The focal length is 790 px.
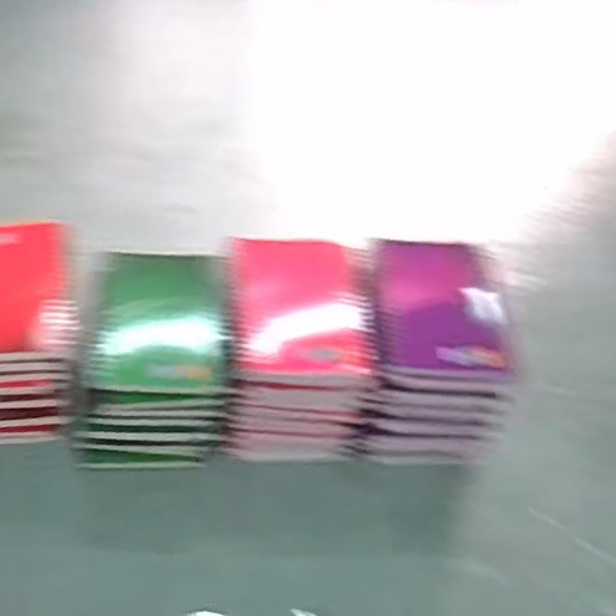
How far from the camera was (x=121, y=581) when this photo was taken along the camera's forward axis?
548mm

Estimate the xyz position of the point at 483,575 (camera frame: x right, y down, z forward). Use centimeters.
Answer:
(12.1, 19.1, 58.4)

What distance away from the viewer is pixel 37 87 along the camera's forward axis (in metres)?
0.897

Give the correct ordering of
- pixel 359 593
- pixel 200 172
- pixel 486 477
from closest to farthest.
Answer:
pixel 359 593
pixel 486 477
pixel 200 172

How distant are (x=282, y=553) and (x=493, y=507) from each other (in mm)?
162

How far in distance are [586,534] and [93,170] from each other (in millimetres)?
576

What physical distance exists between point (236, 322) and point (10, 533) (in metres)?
0.226

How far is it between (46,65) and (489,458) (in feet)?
2.174

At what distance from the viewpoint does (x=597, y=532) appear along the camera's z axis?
0.624 meters

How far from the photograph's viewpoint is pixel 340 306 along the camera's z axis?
59.6 cm

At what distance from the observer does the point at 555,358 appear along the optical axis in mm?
720

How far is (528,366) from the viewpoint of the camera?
27.91 inches

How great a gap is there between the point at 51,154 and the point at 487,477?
0.550 m

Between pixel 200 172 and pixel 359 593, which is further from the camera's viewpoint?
pixel 200 172

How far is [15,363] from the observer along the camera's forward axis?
53.8 cm

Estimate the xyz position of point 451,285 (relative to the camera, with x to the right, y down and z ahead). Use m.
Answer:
(0.102, -0.015, 0.625)

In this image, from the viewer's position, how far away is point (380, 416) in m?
0.591

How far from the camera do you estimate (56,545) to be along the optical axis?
0.546m

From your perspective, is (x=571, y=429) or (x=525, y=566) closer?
(x=525, y=566)

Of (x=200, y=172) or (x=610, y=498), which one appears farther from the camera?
(x=200, y=172)

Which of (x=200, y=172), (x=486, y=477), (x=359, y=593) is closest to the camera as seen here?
(x=359, y=593)

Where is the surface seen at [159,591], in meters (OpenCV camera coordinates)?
(-0.107, 0.205, 0.550)

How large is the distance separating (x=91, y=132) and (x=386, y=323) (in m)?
0.453
